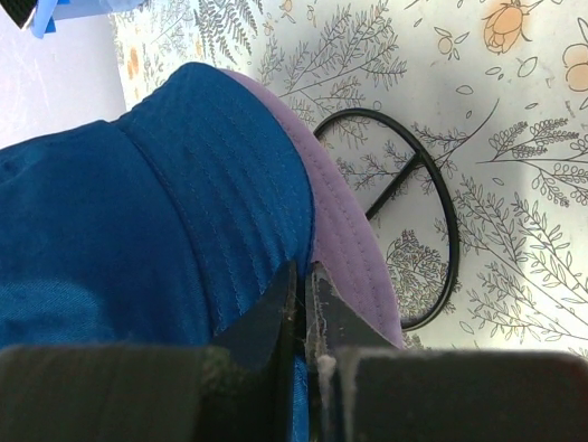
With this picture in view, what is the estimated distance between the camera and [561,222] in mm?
174

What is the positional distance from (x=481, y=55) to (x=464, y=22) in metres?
0.017

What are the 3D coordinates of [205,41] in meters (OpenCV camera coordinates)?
(-0.086, -0.174, 0.421)

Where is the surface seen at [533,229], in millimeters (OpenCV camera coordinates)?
(104, 4, 185)

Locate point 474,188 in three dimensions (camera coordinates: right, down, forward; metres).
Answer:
(0.086, -0.016, 0.205)

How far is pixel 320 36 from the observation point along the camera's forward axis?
0.896 feet

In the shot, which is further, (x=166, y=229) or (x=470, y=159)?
(x=470, y=159)

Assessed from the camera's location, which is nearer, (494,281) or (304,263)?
(304,263)

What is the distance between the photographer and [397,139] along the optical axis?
23.9cm

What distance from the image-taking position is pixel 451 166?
0.214 metres

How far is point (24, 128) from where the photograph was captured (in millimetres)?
734

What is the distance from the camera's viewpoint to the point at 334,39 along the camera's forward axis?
0.263 m

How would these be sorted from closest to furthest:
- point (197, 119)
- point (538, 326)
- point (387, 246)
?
point (197, 119)
point (538, 326)
point (387, 246)

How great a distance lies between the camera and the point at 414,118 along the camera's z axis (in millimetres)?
225

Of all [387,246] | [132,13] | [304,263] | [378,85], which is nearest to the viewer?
[304,263]

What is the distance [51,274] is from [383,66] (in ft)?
0.615

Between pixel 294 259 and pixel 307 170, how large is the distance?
33 millimetres

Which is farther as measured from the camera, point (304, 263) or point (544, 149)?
point (544, 149)

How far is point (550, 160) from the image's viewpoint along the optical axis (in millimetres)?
172

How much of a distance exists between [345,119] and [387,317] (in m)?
0.158

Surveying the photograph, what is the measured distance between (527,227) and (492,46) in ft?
0.260

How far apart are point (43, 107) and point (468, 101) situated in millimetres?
757

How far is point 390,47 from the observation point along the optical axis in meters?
0.227
